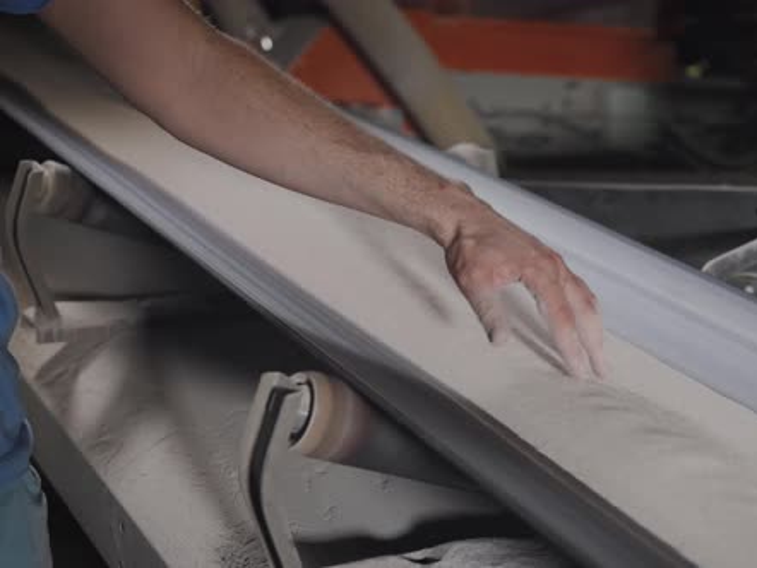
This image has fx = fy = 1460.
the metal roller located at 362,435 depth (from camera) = 1.311 metres
